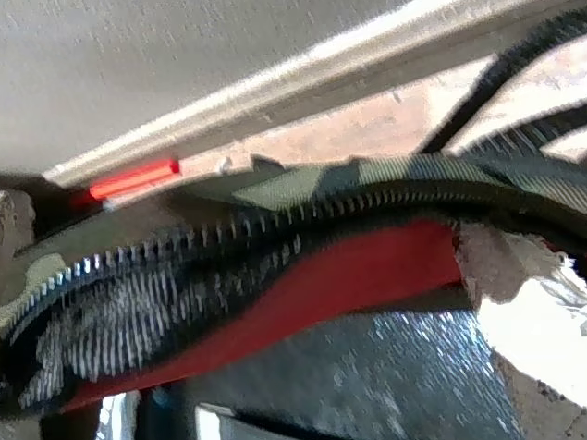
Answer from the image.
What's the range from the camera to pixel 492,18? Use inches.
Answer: ~14 in
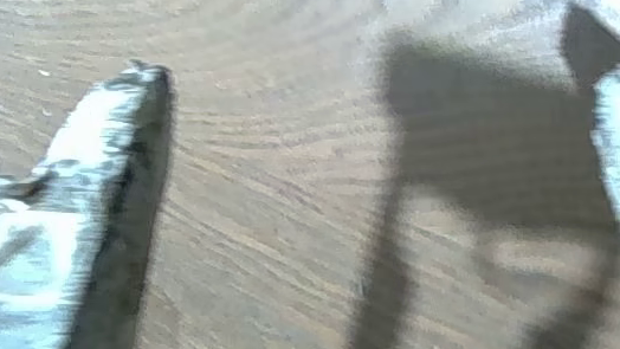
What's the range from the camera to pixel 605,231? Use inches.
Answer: ~13 in
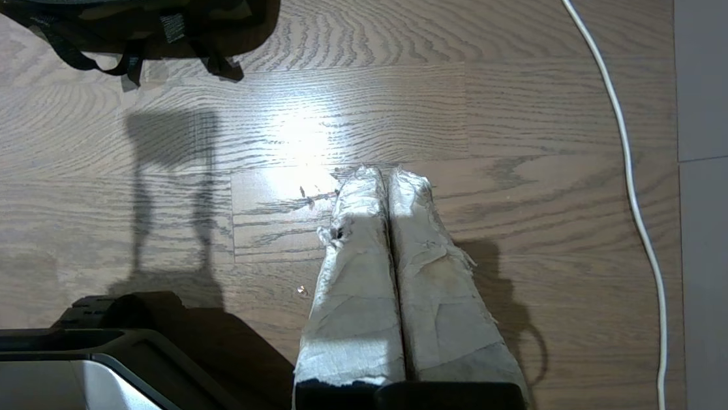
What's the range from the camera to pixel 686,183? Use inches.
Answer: ~22 in
